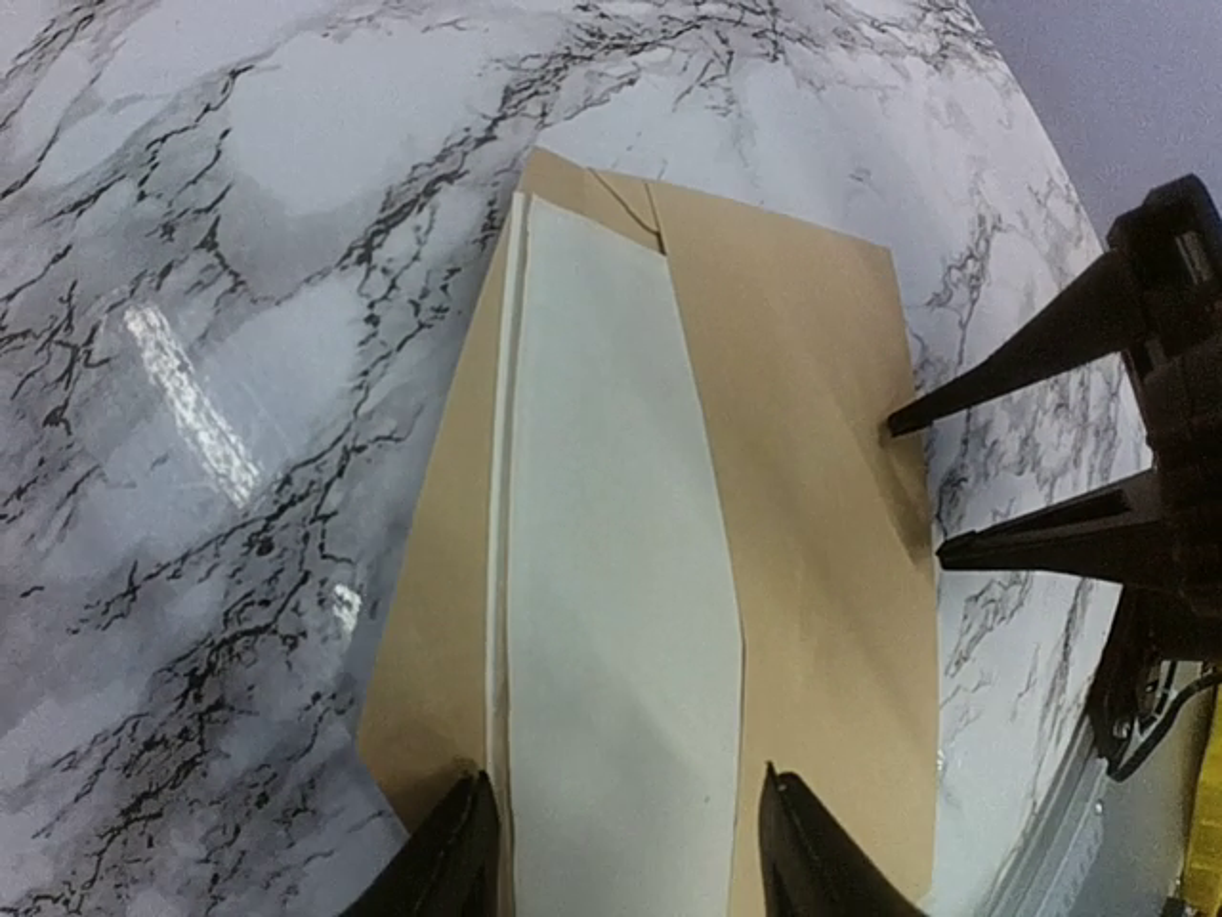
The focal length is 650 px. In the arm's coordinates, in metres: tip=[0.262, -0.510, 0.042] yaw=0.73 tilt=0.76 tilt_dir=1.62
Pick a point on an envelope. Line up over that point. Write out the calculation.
Envelope: pixel (791, 314)
Spot straight below the gripper: (558, 763)
Offset right in the image ≈ 0.067 m
Offset up in the image ≈ 0.102 m
Image right, in the arm's axes = (cos(yaw), sin(yaw)) = (cos(0.73), sin(0.73)) = (0.745, 0.667)
Image up, in the arm's axes = (-sin(yaw), cos(yaw)) = (-0.667, 0.745)
Move = offset right × image right + offset up × image up = 0.067 × (0.745, 0.667) + 0.102 × (-0.667, 0.745) = (-0.018, 0.121) m
Target = tip + move = (0.262, -0.510) + (-0.018, 0.121) = (0.244, -0.389) m
Distance to move = √((-0.018)² + 0.121²) = 0.122 m
Lined up before the move (within 0.02 m)? 0.122 ≥ 0.02, so no
